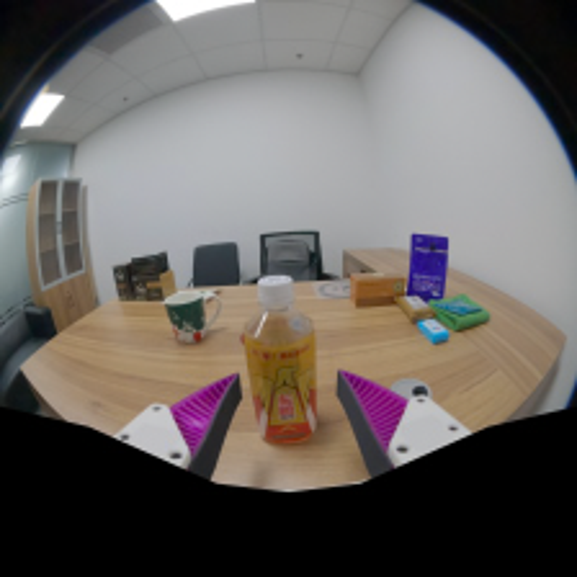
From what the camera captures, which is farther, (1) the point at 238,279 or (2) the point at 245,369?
(1) the point at 238,279

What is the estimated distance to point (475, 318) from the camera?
39.4cm

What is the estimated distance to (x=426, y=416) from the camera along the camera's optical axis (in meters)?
0.071

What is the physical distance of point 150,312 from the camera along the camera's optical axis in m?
0.603

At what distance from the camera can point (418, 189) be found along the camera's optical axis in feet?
3.782

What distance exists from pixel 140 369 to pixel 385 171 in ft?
6.419

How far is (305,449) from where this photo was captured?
199 millimetres

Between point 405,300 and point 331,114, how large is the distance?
6.198 ft

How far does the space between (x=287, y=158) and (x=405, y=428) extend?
77.42 inches

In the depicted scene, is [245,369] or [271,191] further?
[271,191]

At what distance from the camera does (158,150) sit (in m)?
1.570

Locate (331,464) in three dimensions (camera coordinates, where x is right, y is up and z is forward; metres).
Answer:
(0.043, -0.184, 0.175)

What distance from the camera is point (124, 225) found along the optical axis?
1761 millimetres

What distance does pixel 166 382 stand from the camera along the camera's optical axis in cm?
30.7

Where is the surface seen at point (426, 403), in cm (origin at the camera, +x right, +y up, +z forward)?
(6.5, -5.5, 8.1)

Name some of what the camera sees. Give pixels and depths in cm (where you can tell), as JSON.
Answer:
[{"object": "cabinet", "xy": [57, 238]}, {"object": "purple standing card", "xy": [428, 261], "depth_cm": 54.6}, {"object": "clear bottle", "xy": [279, 369]}, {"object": "wooden table", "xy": [104, 361]}, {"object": "mug", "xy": [189, 315], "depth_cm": 41.6}, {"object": "brown box", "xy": [379, 289], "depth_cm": 56.7}]

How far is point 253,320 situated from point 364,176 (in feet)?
6.400

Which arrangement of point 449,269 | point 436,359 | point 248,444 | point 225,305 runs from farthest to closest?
point 449,269
point 225,305
point 436,359
point 248,444
